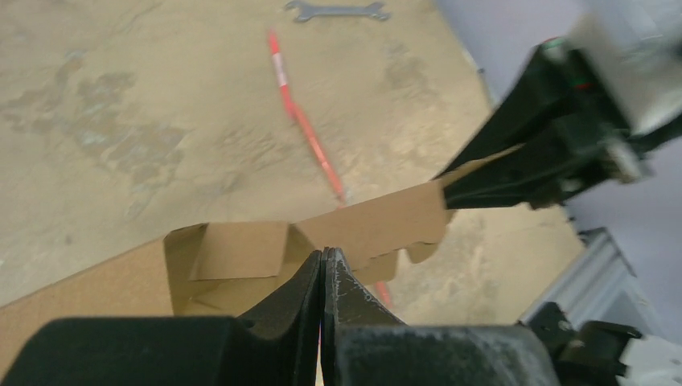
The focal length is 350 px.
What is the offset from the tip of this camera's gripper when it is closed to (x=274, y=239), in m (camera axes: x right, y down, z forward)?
(-0.034, 0.001, 0.055)

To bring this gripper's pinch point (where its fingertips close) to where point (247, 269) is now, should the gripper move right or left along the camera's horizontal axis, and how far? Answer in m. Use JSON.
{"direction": "left", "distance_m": 0.049}

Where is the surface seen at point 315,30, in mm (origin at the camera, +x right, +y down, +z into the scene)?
(-45, -244, 507)

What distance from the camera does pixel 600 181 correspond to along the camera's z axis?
0.615 feet

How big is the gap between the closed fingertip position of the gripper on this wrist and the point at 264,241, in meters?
0.067

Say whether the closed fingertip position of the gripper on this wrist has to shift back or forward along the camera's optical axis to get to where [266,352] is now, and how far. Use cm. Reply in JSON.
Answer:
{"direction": "back", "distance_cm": 10.6}

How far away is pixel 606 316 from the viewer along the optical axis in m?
0.554

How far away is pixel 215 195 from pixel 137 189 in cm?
7.9

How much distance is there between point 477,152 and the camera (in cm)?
20.9

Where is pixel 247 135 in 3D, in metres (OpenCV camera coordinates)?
(-0.122, -0.074, 0.425)

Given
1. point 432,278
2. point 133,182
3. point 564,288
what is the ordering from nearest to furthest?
point 133,182
point 432,278
point 564,288

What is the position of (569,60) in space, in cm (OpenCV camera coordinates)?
(10.8, -6.5, 16.5)

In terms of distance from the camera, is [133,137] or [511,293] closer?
[133,137]

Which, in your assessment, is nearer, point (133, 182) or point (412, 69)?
point (133, 182)

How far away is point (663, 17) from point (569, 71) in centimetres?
5.2

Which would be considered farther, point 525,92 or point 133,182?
point 133,182

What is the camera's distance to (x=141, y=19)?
416mm

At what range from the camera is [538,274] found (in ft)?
1.756

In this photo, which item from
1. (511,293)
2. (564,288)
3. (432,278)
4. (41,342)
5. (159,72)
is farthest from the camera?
(564,288)

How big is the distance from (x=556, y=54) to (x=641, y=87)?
0.040 m

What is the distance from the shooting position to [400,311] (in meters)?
0.436

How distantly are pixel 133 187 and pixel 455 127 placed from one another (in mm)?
456

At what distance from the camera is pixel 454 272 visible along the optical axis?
0.480m

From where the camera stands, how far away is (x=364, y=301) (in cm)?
8.8

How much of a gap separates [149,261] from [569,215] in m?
0.665

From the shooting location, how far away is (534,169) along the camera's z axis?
18.0 centimetres

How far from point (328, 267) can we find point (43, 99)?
41.0 cm
